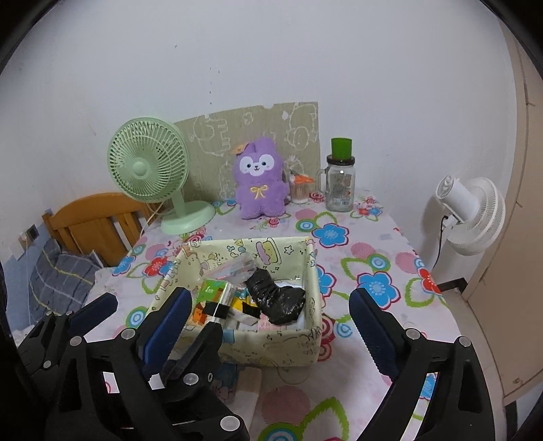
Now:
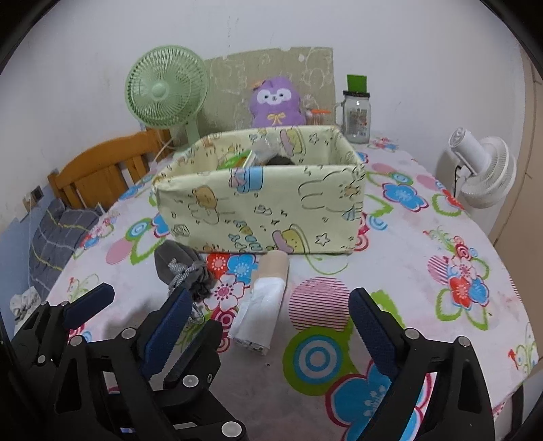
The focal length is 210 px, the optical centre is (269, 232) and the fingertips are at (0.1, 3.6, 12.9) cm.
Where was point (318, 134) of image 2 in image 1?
[293, 246]
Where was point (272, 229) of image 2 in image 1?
[247, 358]
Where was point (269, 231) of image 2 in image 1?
[245, 359]
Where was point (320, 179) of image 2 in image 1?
[280, 341]
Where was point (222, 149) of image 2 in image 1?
[203, 255]
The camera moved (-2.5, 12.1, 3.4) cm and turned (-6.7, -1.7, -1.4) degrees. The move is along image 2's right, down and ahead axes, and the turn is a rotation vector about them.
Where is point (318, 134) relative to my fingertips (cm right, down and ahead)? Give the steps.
Same point in image 1: (293, 246)
Lens distortion: too large to triangulate
Depth by eye ≈ 26.1 cm
Right of the camera ≈ 6.8 cm
Down from the camera ≈ -13.5 cm
From the fingertips = (right, down, depth) − fingertips = (6.8, -13.5, 26.1) − (0.1, 3.6, 12.9) = (6.7, -17.1, 13.2) cm
Would closing now pinch that exact spot? no
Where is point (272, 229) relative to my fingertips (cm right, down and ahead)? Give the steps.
Same point in image 1: (247, 358)
Lens distortion: too large to triangulate
Depth by eye ≈ 19.0 cm
Right of the camera = (x − centre x) × depth / focal length = (272 − 269) × 19.0 / 210 = 0.3 cm
Down from the camera = (y − centre y) × depth / focal length = (229 − 232) × 19.0 / 210 = -0.3 cm
From the fingertips = (right, down, depth) − fingertips = (0.3, -0.3, 19.0) − (0.1, 3.6, 12.9) = (0.2, -3.9, 6.1) cm
Would closing now pinch that exact spot? no
